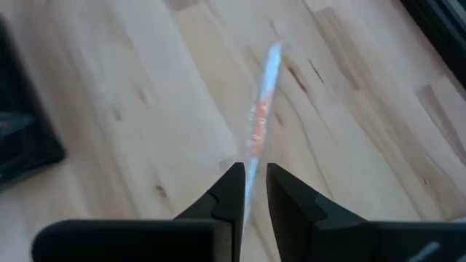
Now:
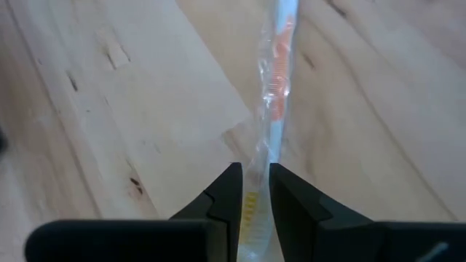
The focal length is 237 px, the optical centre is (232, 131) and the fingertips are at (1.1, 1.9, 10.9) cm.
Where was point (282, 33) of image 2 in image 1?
[265, 96]
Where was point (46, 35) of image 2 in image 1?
[95, 74]
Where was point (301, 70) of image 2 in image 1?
[273, 124]
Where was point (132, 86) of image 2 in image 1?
[160, 121]
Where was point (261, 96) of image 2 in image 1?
[247, 139]
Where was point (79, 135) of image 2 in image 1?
[120, 151]
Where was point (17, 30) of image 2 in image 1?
[73, 67]
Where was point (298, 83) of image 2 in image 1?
[270, 133]
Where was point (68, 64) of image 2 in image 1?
[112, 100]
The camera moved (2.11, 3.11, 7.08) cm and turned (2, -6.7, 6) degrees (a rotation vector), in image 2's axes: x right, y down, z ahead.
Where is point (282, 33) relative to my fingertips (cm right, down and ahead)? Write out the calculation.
Same point in image 1: (265, 96)
Lens distortion: small
With the camera's turn undone = (265, 96) rotated by (-2, 6.7, -6) degrees = (290, 99)
Disparity in y = 99 - 33 = 66 px
Pixels from centre = 99 - 131 = -32 px
Depth = (focal length * move down - pixels from centre * move ahead) / disparity = (237 * 3.11 - (-32) * 7.08) / 66 = (737.07 - (-226.56)) / 66 = 963.63 / 66 = 14.6 cm
Right of the camera = (x - centre x) * depth / focal length = (282 - 232) * 14.6 / 237 = 3.1 cm
Down from the camera = (y - centre y) * depth / focal length = (33 - 131) * 14.6 / 237 = -6.0 cm
From the fingertips = (right, down, depth) - fingertips = (3.1, -6.0, 14.6) - (1.1, 1.9, 10.9) = (2.0, -7.9, 3.7) cm
Would closing now pinch that exact spot? no
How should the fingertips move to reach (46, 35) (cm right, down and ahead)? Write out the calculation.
Same point in image 1: (95, 74)
Lens distortion: small
With the camera's turn undone = (95, 74) rotated by (-2, 6.7, -6) degrees = (126, 98)
Disparity in x = 126 - 46 = 80 px
Pixels from centre = 126 - 232 = -106 px
Depth = (focal length * move right - pixels from centre * move ahead) / disparity = (237 * 2.11 - (-106) * 7.08) / 80 = (500.07 - (-750.48)) / 80 = 1250.55 / 80 = 15.6 cm
Right of the camera: about -12.4 cm
Down from the camera: about -6.4 cm
From the fingertips = (right, down, depth) - fingertips = (-12.4, -6.4, 15.6) - (1.1, 1.9, 10.9) = (-13.5, -8.3, 4.7) cm
Would closing now pinch that exact spot? no
